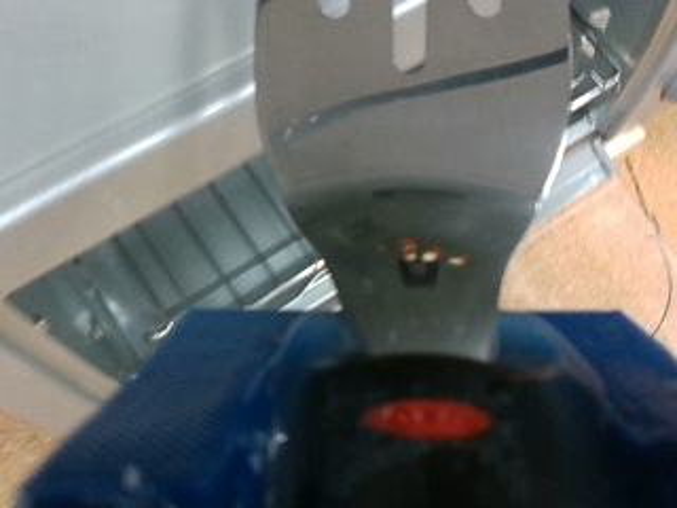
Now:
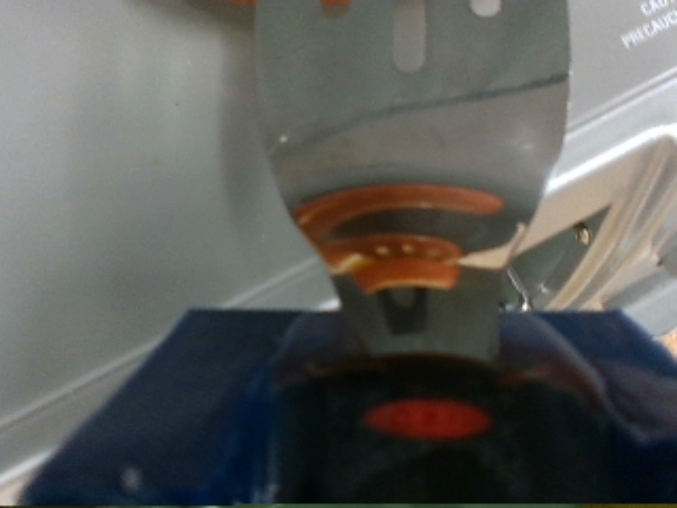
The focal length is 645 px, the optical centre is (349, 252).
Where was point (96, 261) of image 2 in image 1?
out of view
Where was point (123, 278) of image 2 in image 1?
out of view
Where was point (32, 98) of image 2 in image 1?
out of view
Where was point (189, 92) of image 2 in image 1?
out of view
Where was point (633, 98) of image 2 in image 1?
out of view
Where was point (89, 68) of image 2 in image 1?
out of view
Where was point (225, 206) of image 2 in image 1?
out of view
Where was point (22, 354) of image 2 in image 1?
out of view
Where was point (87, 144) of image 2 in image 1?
out of view
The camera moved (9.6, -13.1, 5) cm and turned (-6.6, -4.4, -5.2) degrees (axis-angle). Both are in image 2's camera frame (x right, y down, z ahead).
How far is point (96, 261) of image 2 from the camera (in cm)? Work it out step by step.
In image 1: out of view, so can't triangulate
Estimated depth ~ 13.1 cm
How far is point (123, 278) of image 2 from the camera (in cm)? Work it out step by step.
In image 1: out of view, so can't triangulate
Estimated depth ~ 13.0 cm
